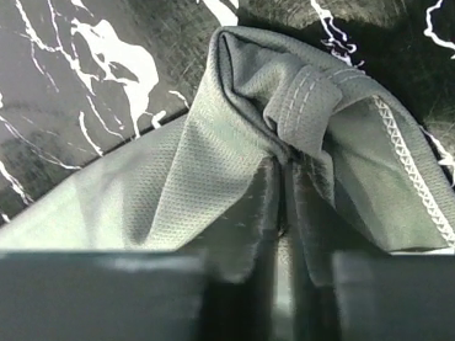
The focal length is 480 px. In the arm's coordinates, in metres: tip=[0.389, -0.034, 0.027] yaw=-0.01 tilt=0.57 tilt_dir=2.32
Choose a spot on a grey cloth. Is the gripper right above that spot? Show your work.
Grey cloth: at (276, 97)
Where the gripper would land: (303, 141)
Offset right in the image: about 0.000 m
Offset up in the image: about 0.025 m
Image right, in the arm's axes = (cos(yaw), sin(yaw)) = (cos(-0.01), sin(-0.01)) = (1.000, -0.010)
Image up, in the arm's axes = (-sin(yaw), cos(yaw)) = (0.010, 1.000)
Move = offset right * image right + offset up * image up = 0.000 * (1.000, -0.010) + 0.025 * (0.010, 1.000) = (0.000, 0.025) m
New position = tip + move = (0.389, -0.034) + (0.000, 0.025) = (0.389, -0.009) m
Distance to move = sqrt(0.000^2 + 0.025^2) = 0.025 m
Lined up (within 0.02 m)? 0.025 >= 0.02, so no
